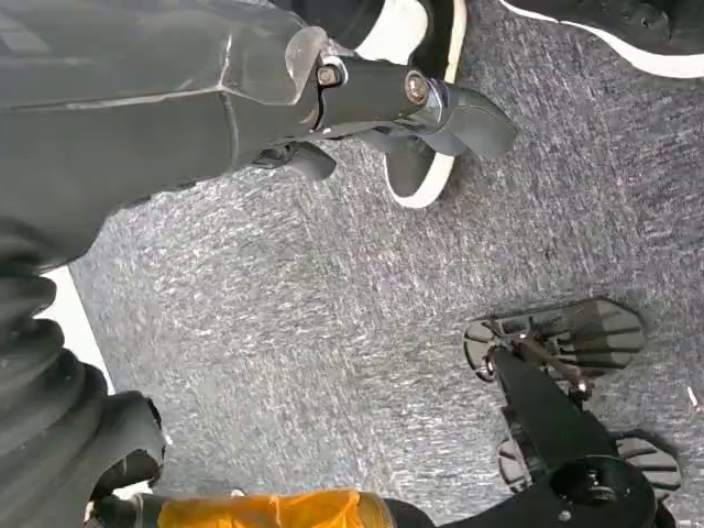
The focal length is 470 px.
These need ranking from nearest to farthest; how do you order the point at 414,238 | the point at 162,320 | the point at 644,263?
the point at 644,263
the point at 414,238
the point at 162,320

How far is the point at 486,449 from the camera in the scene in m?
0.720

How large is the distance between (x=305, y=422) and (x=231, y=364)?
21.0cm

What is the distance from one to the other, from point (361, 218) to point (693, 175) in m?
0.449

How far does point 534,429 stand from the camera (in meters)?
0.347

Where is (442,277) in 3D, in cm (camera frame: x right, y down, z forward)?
(13.6, 2.1, 69.5)

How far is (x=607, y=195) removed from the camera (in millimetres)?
544

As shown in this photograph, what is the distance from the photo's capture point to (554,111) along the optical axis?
558 millimetres

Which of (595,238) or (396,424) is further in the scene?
(396,424)

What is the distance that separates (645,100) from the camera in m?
0.502

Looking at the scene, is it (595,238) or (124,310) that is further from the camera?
(124,310)

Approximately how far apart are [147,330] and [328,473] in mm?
565

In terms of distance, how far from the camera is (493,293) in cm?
65.5

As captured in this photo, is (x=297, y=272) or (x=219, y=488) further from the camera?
(x=219, y=488)

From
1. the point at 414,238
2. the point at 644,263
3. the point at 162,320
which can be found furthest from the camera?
the point at 162,320

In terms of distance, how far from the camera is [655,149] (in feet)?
1.659

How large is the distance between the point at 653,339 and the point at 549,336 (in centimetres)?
12.3

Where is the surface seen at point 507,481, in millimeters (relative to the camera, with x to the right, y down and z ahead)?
(240, 335, 703)

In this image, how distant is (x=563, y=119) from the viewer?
0.554 meters

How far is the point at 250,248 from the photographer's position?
2.998 ft

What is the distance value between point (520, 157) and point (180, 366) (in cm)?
90.4

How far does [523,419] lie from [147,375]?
108.6 cm

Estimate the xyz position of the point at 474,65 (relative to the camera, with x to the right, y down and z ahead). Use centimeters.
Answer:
(16.0, -25.8, 60.0)
